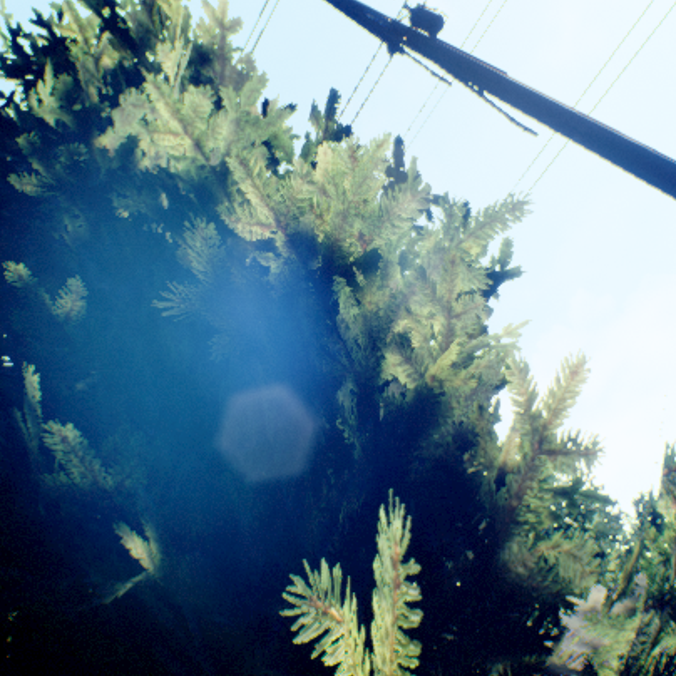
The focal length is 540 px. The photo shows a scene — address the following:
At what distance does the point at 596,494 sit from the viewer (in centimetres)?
285

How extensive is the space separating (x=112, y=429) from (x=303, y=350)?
0.72 m

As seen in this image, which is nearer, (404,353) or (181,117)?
(404,353)

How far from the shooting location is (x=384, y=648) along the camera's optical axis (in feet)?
2.59

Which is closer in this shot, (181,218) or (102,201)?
(181,218)

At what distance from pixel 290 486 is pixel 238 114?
5.52 ft

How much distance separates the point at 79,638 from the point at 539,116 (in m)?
4.46

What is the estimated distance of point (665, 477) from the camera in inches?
53.3

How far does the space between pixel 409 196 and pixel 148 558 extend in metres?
1.44

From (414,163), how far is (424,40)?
9.90 feet

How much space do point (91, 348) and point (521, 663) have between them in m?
1.65

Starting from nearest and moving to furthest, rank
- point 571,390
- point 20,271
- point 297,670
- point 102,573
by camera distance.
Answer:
point 102,573 → point 571,390 → point 20,271 → point 297,670

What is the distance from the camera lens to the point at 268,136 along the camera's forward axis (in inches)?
101

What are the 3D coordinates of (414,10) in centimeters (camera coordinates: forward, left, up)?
(561, -85, 365)

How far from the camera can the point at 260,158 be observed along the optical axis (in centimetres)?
227

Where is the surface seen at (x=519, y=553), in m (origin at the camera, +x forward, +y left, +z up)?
(1.82, -0.60, -0.69)

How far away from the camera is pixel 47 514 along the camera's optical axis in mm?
1663

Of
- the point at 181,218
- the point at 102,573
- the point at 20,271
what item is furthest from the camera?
the point at 181,218

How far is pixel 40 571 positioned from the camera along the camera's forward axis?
65.9 inches

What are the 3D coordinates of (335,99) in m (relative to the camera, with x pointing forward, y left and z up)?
(3.65, 0.02, 1.70)

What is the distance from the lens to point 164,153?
3.16m

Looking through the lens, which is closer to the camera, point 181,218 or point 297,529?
point 297,529

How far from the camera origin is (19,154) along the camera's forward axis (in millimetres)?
3329
